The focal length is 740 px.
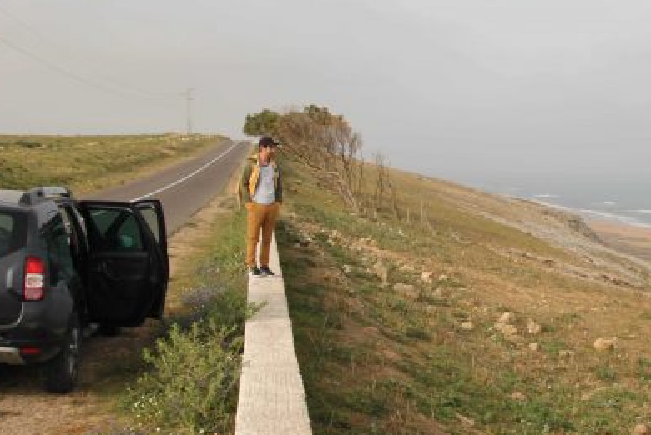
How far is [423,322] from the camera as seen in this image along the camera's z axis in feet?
39.8

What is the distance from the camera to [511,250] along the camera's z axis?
30.0 m

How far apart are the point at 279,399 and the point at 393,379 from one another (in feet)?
9.64

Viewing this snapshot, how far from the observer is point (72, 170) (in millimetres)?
35552

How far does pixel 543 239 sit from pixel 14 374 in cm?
3601

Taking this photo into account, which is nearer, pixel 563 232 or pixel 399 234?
pixel 399 234

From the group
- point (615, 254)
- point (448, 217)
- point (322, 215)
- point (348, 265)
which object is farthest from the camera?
point (615, 254)

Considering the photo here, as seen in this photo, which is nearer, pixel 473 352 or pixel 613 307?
pixel 473 352

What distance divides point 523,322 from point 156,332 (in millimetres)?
7193

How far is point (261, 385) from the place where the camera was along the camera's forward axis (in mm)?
5857

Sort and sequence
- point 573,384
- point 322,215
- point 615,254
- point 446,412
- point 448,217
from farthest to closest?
point 615,254 → point 448,217 → point 322,215 → point 573,384 → point 446,412

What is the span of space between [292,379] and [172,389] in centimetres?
101

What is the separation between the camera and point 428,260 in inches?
736

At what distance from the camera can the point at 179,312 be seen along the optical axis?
9.90m

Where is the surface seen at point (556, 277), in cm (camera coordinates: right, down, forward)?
(723, 190, 2250)

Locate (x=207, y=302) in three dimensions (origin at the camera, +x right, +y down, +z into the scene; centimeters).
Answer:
(-148, 110, 995)

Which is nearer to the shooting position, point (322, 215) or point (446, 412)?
point (446, 412)

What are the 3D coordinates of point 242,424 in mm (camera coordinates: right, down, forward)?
(-527, 1371, 5094)

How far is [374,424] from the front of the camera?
648 centimetres

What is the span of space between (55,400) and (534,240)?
110ft

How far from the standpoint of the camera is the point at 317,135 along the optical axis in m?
33.3

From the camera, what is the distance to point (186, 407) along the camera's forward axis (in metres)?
6.06

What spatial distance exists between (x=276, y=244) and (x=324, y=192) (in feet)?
67.2
